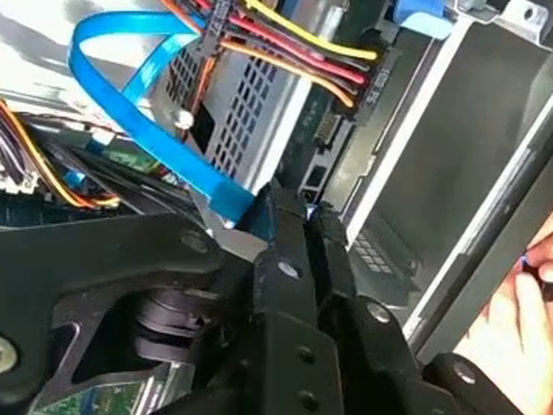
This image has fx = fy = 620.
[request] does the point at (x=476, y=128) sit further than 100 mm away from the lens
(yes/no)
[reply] yes
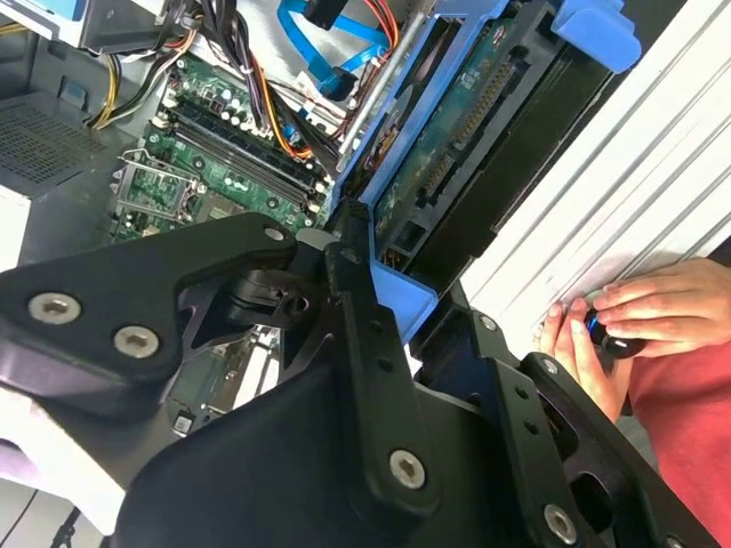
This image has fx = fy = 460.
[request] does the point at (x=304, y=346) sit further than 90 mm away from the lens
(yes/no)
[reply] yes
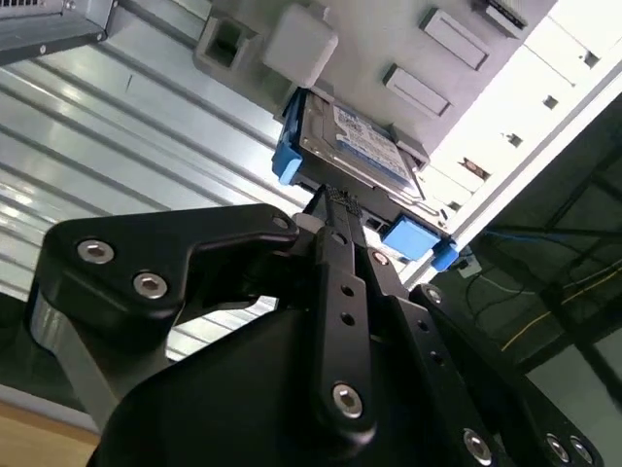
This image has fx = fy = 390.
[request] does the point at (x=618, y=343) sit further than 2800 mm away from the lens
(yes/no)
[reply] no
